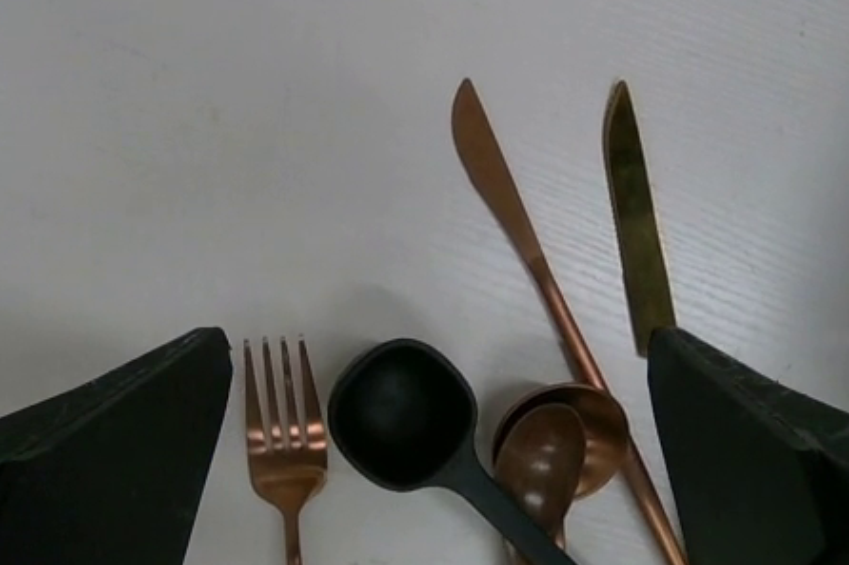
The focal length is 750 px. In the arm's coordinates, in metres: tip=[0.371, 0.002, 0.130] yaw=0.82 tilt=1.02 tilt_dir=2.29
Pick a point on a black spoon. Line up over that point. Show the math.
Black spoon: pixel (404, 409)
Where the gripper would land: (399, 347)
Error right in the picture: about 0.003 m
Error up in the picture: about -0.021 m
Picture right, in the arm's axes = (cos(yaw), sin(yaw)) = (cos(0.82), sin(0.82)) = (0.682, 0.731)
Picture up, in the arm's axes = (-sin(yaw), cos(yaw)) = (-0.731, 0.682)
Move = error right * picture right + error up * picture up = 0.003 * (0.682, 0.731) + (-0.021) * (-0.731, 0.682) = (0.017, -0.012) m
Goal = tip + move = (0.371, 0.002) + (0.017, -0.012) = (0.388, -0.010) m
Distance to move = sqrt(0.017^2 + (-0.012)^2) = 0.021 m
Lined up to begin with (within 0.02 m)? 0.021 >= 0.02, so no
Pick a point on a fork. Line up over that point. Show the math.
Fork: pixel (286, 453)
Where the gripper would land: (399, 347)
Error right in the picture: about -0.036 m
Error up in the picture: about -0.036 m
Picture right, in the arm's axes = (cos(yaw), sin(yaw)) = (cos(0.82), sin(0.82)) = (0.682, 0.731)
Picture up, in the arm's axes = (-sin(yaw), cos(yaw)) = (-0.731, 0.682)
Move = error right * picture right + error up * picture up = -0.036 * (0.682, 0.731) + (-0.036) * (-0.731, 0.682) = (0.002, -0.051) m
Goal = tip + move = (0.371, 0.002) + (0.002, -0.051) = (0.373, -0.049) m
Distance to move = sqrt(0.002^2 + (-0.051)^2) = 0.051 m
Lined up to begin with (within 0.02 m)? 0.051 >= 0.02, so no
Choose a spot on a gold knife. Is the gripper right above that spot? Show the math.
Gold knife: pixel (644, 272)
Where the gripper would land: (399, 347)
Error right in the picture: about 0.094 m
Error up in the picture: about 0.027 m
Picture right, in the arm's axes = (cos(yaw), sin(yaw)) = (cos(0.82), sin(0.82)) = (0.682, 0.731)
Picture up, in the arm's axes = (-sin(yaw), cos(yaw)) = (-0.731, 0.682)
Move = error right * picture right + error up * picture up = 0.094 * (0.682, 0.731) + 0.027 * (-0.731, 0.682) = (0.044, 0.087) m
Goal = tip + move = (0.371, 0.002) + (0.044, 0.087) = (0.415, 0.089) m
Distance to move = sqrt(0.044^2 + 0.087^2) = 0.097 m
Lined up (within 0.02 m)? 0.097 >= 0.02, so no
